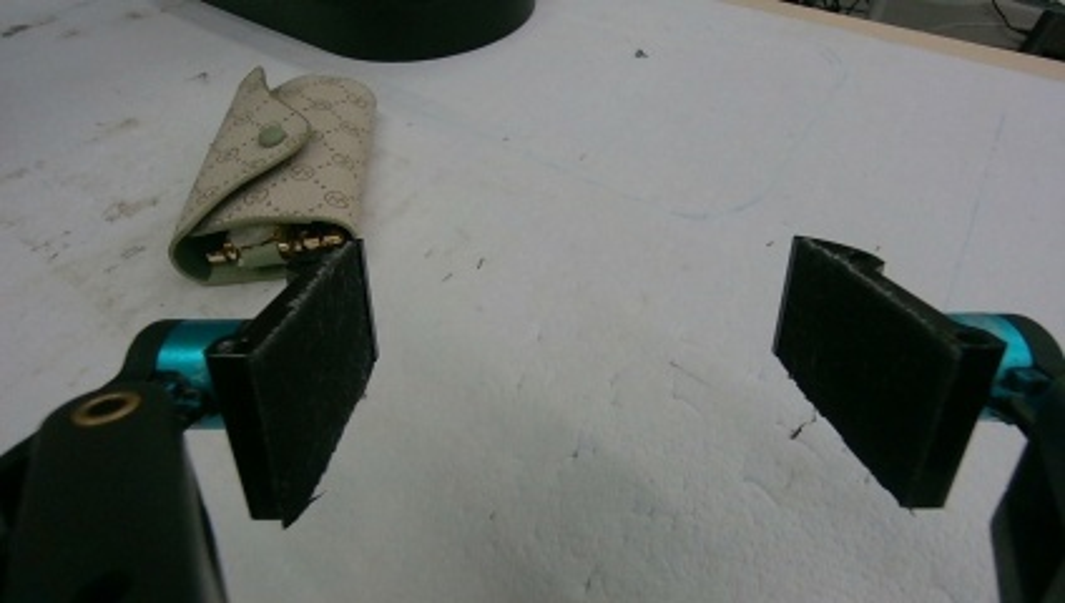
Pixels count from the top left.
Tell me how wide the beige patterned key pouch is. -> 56 mm
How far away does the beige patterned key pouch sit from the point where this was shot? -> 185 mm
